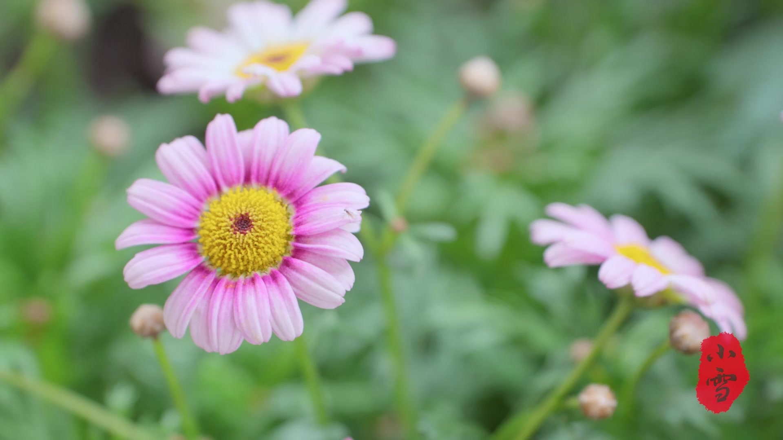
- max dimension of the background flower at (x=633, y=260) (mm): 44
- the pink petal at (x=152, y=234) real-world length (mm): 14
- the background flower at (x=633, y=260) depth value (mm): 181
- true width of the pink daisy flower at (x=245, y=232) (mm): 44
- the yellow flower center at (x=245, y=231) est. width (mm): 17
